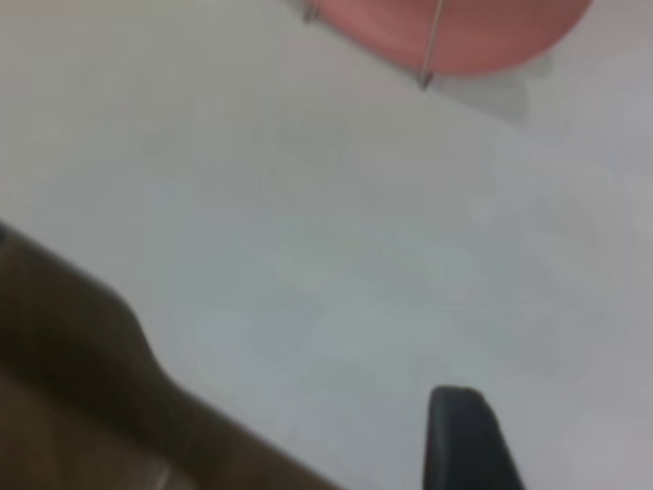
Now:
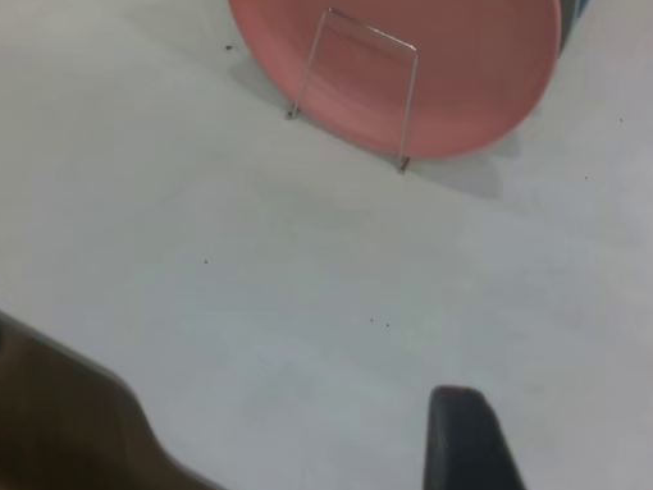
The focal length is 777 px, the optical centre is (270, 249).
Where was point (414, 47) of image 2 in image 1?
out of view
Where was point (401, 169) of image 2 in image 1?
[423, 85]
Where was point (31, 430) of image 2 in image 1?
[34, 321]
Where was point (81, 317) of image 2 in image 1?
[79, 229]
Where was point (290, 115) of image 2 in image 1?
[307, 17]
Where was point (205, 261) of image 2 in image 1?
[211, 176]
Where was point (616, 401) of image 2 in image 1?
[629, 341]
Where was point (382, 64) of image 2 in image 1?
out of view
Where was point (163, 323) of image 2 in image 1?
[164, 239]
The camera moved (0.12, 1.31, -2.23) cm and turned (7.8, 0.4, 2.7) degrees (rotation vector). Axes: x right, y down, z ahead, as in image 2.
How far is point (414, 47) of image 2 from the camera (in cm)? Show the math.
Same point in image 1: out of view, so can't triangulate
Depth ≈ 47.8 cm
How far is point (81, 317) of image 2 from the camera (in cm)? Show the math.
Same point in image 1: (79, 229)
Lens distortion: small
Without the rotation = (79, 229) rotated by (-7.8, -0.4, -2.7) degrees = (74, 344)
Shift in y = 344 − 317 = 27 px
Pixels from centre = 344 − 249 = 95 px
Depth = (focal length × move down − pixels from centre × move ahead) / shift = (777 × 1.31 − 95 × (-2.23)) / 27 = (1017.87 − (-211.85)) / 27 = 1229.72 / 27 = 45.5 cm
